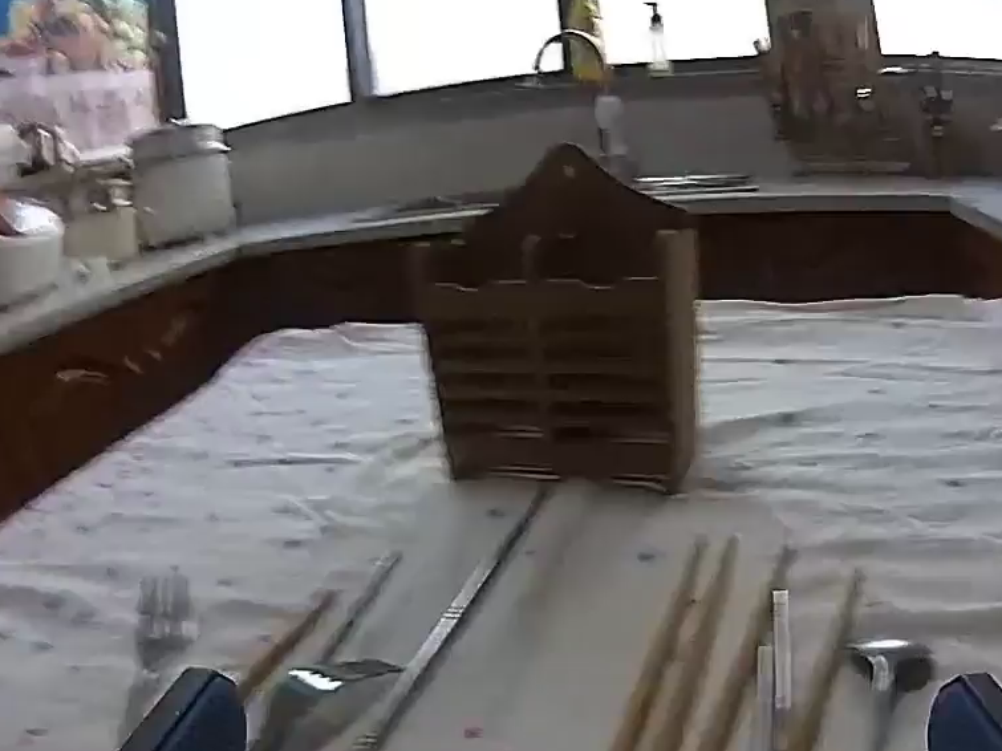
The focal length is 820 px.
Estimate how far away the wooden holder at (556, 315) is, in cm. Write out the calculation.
Physical span ≈ 14.8 cm
Opposite edges: (420, 317), (694, 317)
Span in pixels = 694 - 420 = 274 px
Distance from the camera = focal length × physical span / span in pixels = 820 × 14.8 / 274 = 44.3 cm
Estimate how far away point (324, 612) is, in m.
0.352
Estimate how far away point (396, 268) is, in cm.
150.8
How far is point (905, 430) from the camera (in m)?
0.520
